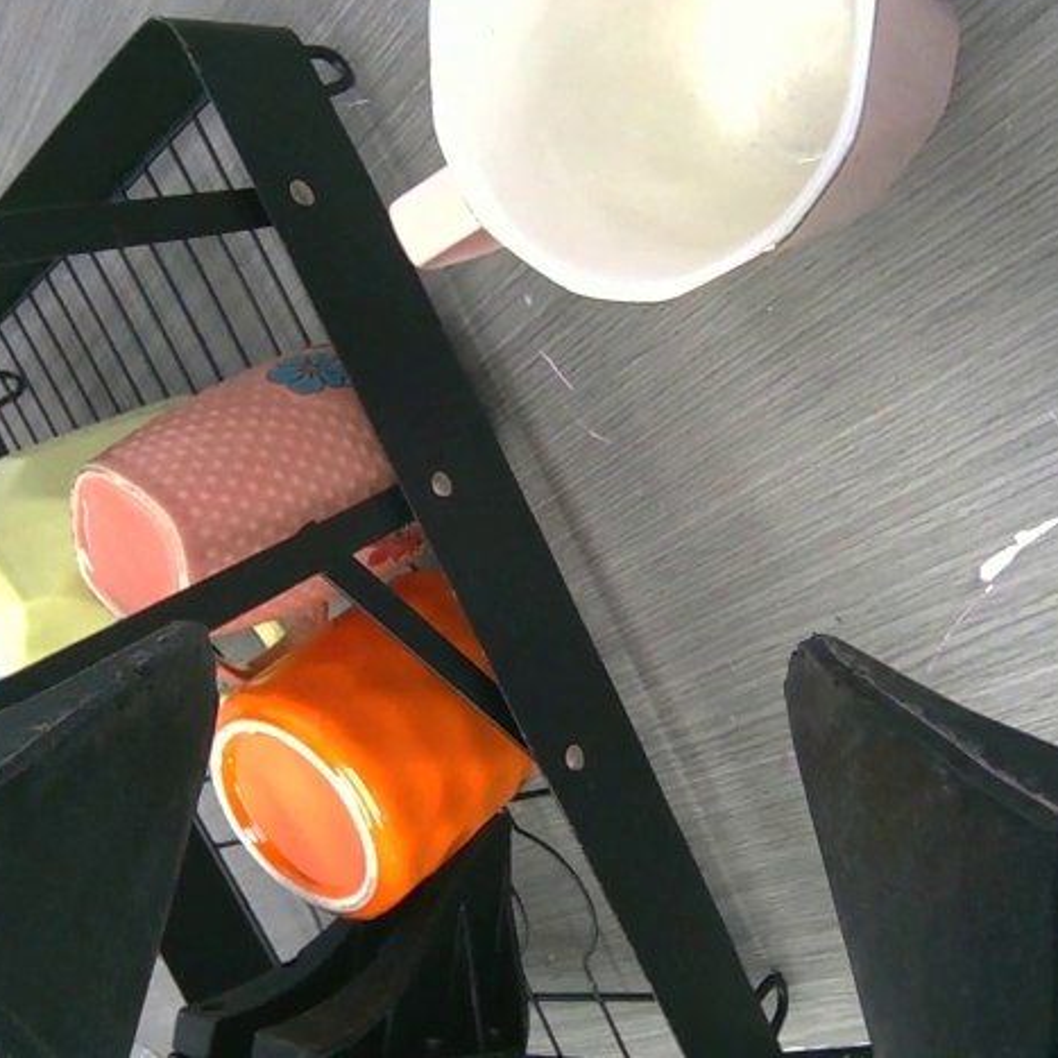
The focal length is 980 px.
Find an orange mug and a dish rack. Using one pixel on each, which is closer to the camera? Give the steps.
Orange mug: at (365, 769), depth ≈ 28.2 cm
Dish rack: at (39, 320), depth ≈ 45.4 cm
Compare the depths: 28.2 < 45.4
Closer: orange mug
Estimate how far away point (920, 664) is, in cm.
29.2
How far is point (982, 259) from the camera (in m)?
0.247
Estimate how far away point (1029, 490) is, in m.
0.260
